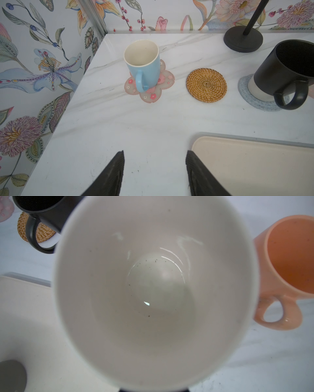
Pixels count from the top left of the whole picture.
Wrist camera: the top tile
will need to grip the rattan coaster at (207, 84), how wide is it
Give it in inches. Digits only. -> 4.3
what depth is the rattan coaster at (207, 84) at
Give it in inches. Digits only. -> 12.2
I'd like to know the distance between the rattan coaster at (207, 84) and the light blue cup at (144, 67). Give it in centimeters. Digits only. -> 18.6
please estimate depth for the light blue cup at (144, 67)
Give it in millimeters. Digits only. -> 235
